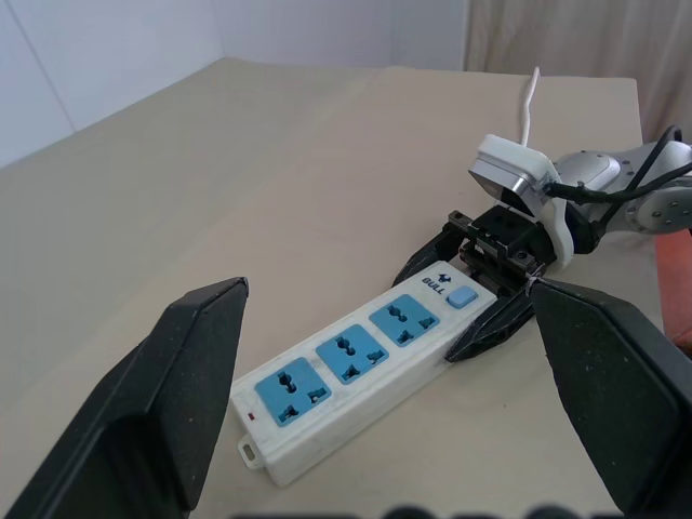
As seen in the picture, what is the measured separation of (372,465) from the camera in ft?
0.770

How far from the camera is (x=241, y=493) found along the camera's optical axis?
0.228 m

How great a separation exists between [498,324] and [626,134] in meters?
0.392

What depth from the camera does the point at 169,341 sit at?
0.068 m

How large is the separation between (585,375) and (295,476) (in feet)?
0.634

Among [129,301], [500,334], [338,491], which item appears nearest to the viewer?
[338,491]

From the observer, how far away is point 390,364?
0.250 m

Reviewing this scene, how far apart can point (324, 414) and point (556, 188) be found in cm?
18.9

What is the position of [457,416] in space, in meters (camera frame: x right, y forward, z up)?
(0.067, 0.253, -0.091)

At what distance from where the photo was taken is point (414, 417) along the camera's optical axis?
0.254 m

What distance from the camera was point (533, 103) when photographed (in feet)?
1.956

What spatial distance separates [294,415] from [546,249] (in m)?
0.193

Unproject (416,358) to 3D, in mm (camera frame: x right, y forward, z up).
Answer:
(42, 254, -57)

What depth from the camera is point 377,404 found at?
24.7cm

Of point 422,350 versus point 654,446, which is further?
point 422,350

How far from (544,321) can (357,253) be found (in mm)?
283

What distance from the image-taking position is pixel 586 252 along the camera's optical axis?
30.3 centimetres

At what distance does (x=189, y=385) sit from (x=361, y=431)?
200 millimetres

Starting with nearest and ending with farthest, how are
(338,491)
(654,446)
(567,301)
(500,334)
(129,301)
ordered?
(654,446), (567,301), (338,491), (500,334), (129,301)

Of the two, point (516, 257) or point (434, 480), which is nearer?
point (434, 480)

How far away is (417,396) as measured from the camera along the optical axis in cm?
26.5

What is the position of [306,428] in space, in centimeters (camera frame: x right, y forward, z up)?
(-2.1, 22.5, -8.8)
